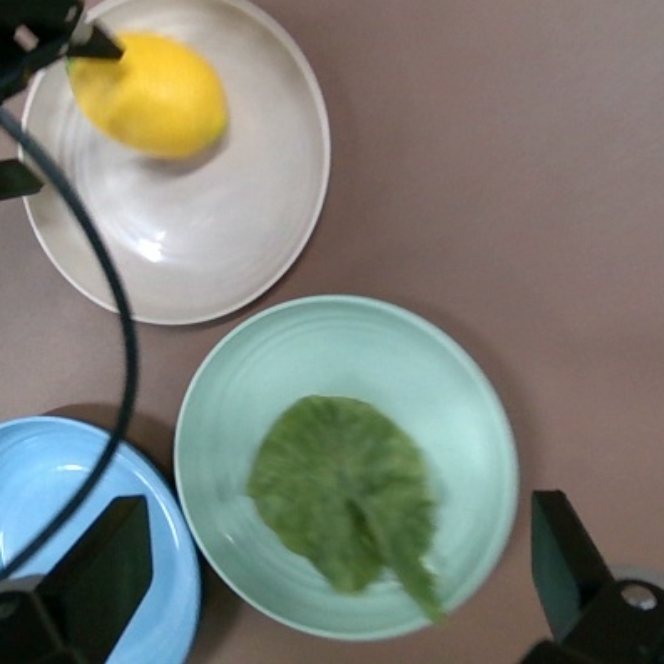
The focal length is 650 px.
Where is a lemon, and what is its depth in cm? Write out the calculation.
Pixel: (153, 96)
Edge pixels: (116, 33), (186, 159)
Size in pixels = sqrt((186 - 116)^2 + (159 - 33)^2) = 144 px
Actual size ≈ 7.4 cm
Depth = focal length * actual size / size in pixels = 650 * 7.4 / 144 = 33.4 cm
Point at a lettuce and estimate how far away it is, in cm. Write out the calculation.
Pixel: (342, 490)
Edge pixels: (272, 426), (426, 560)
Size in pixels = sqrt((426 - 272)^2 + (560 - 426)^2) = 204 px
Actual size ≈ 11.5 cm
Depth = focal length * actual size / size in pixels = 650 * 11.5 / 204 = 36.6 cm
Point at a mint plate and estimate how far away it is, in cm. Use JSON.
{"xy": [350, 345], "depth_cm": 37.2}
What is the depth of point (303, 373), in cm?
38.0
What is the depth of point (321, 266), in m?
0.390
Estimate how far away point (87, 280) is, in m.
0.394
